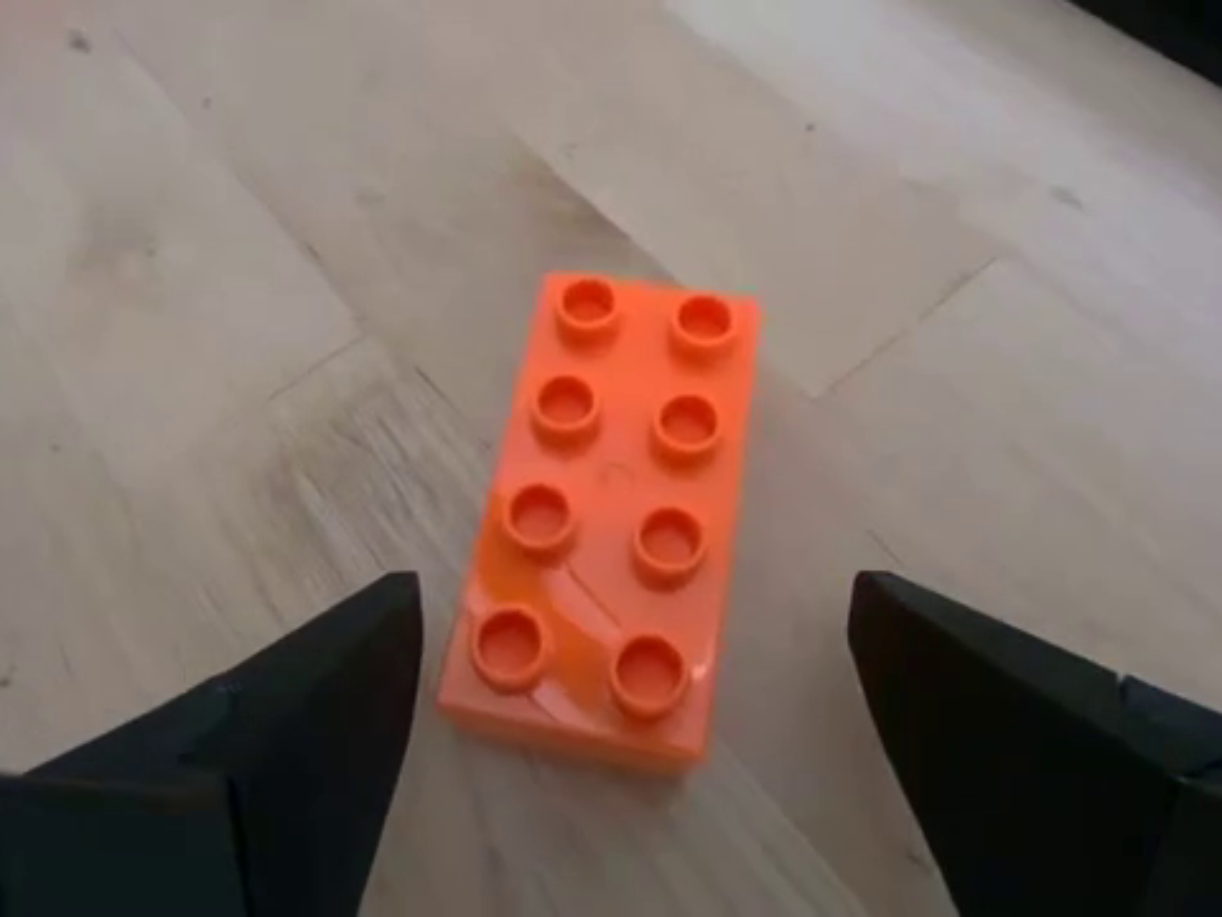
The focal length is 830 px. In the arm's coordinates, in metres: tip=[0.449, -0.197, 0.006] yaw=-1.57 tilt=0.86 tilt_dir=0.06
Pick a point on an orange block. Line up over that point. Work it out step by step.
Orange block: pixel (579, 676)
Going straight down, the gripper lands at: (636, 601)
Offset right in the picture ≈ -0.007 m
Offset up in the picture ≈ -0.013 m
Picture right, in the arm's axes = (cos(yaw), sin(yaw)) = (cos(-1.57), sin(-1.57)) = (0.001, -1.000)
Picture up, in the arm's axes = (-sin(yaw), cos(yaw)) = (1.000, 0.001)
Move = offset right * picture right + offset up * picture up = -0.007 * (0.001, -1.000) + (-0.013) * (1.000, 0.001) = (-0.013, 0.007) m
New position = tip + move = (0.449, -0.197) + (-0.013, 0.007) = (0.436, -0.190) m
Length of the move = sqrt((-0.013)^2 + 0.007^2) = 0.015 m
Lined up before the move (within 0.02 m)? 0.015 < 0.02, so yes
